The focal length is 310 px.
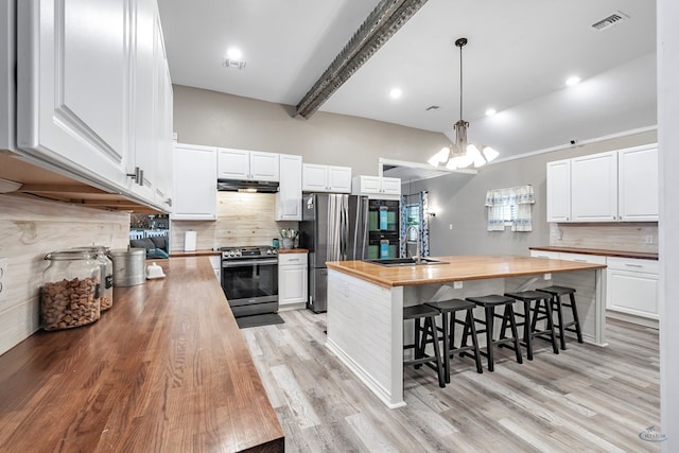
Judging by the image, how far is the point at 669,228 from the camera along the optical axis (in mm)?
664

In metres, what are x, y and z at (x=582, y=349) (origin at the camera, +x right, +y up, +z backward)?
(2.50, -1.26, -3.18)

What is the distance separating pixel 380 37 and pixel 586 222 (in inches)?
167

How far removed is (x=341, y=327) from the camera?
2.96 metres

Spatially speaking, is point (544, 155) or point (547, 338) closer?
point (547, 338)

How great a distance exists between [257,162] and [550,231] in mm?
5101

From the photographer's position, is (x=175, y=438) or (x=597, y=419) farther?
(x=597, y=419)

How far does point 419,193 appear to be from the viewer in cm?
891

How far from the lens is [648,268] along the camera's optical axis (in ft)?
12.6

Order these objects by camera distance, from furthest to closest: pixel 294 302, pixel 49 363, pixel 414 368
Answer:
pixel 294 302 → pixel 414 368 → pixel 49 363

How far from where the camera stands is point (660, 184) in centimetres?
69

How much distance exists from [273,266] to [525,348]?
313 cm

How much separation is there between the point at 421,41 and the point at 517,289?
2.84m

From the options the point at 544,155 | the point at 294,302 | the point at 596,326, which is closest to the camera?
the point at 596,326

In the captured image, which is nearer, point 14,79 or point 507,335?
point 14,79

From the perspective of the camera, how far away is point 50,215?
1208 mm

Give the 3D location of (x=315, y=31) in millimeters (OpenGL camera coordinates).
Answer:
(-245, 2007, -3189)

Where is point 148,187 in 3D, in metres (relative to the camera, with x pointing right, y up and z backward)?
(-0.80, 0.16, -1.29)

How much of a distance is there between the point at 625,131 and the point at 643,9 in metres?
2.23

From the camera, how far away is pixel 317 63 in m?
3.82

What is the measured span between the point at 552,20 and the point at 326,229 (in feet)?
11.1

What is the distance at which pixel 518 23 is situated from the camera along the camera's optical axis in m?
3.04

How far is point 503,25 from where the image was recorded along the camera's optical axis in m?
3.07
